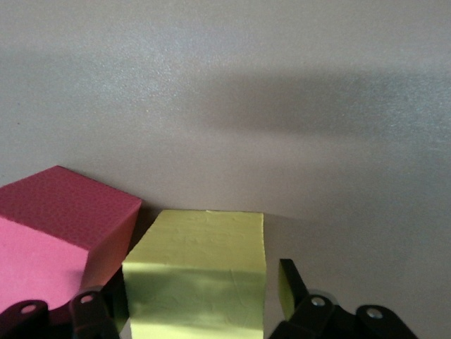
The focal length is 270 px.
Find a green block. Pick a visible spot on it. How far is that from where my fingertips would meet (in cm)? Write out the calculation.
Where the fingertips would meet: pixel (210, 276), depth ≈ 16.4 cm
Green block: pixel (194, 272), depth ≈ 11.8 cm
Ahead = object depth − fingertip depth = 11.8 − 16.4 = -4.6 cm
Right of the fingertips ≈ -0.4 cm
Down from the fingertips ≈ -1.9 cm
Distance = √(ahead² + right² + down²) = √((-4.6)² + (-0.4)² + (-1.9)²) = 5.0 cm
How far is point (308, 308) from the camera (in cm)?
10.5
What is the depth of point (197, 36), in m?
0.145
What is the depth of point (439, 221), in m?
0.162
